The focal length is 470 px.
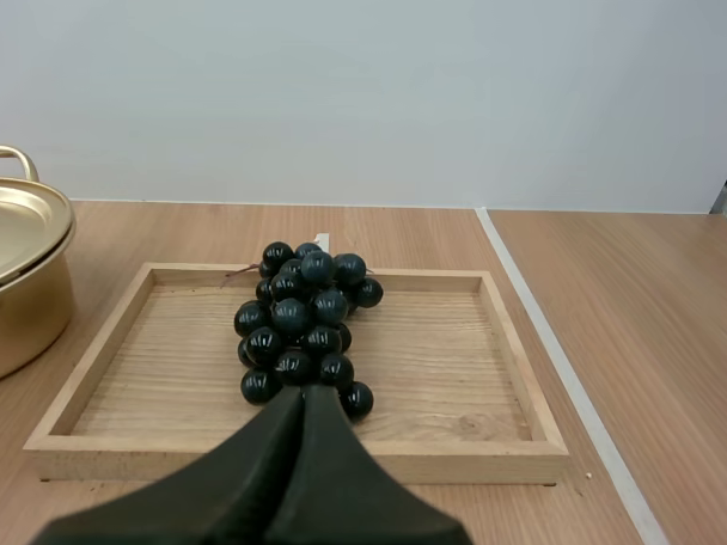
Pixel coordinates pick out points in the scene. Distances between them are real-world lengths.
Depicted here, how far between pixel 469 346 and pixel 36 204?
0.31 m

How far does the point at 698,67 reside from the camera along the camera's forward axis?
42.5cm

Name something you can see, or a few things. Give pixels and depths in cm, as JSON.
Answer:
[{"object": "grapes", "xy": [304, 326], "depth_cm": 25.4}, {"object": "tray", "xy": [90, 380], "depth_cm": 25.8}]

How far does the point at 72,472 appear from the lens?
224mm

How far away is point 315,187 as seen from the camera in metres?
0.48

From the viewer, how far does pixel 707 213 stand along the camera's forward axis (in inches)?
20.24

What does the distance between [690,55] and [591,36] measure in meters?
0.10

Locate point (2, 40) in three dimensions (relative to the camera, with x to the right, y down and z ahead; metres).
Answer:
(-0.305, -0.197, 0.391)

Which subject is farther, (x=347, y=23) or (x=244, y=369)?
(x=347, y=23)

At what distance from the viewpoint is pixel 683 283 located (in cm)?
39.7

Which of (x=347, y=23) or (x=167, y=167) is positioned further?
(x=167, y=167)

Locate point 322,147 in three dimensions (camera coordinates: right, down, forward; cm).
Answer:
(-4.0, -12.2, 45.5)

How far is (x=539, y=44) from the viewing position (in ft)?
1.34

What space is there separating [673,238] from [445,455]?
38.3 cm

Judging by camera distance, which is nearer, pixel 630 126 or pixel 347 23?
pixel 347 23

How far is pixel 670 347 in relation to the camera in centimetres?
33.0

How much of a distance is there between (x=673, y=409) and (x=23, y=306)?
15.52 inches

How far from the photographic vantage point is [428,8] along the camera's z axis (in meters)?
0.39
